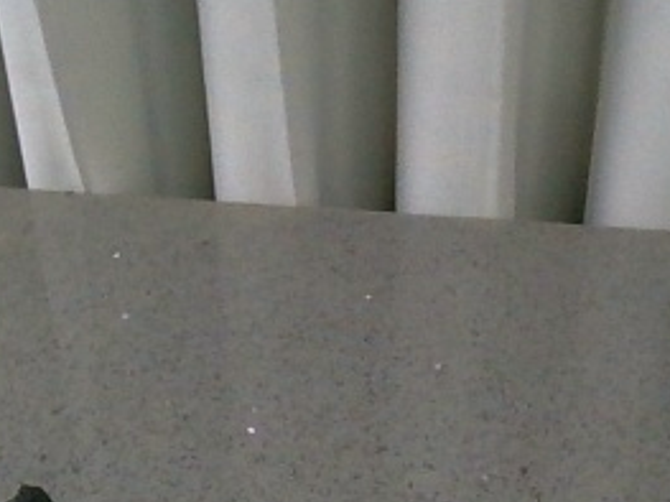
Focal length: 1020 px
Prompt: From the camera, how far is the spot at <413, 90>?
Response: around 67 cm

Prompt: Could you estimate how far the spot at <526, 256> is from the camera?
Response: around 65 cm

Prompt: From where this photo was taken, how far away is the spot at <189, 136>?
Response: around 74 cm

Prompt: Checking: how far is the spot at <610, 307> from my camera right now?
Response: around 60 cm

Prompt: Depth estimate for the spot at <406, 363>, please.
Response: around 55 cm

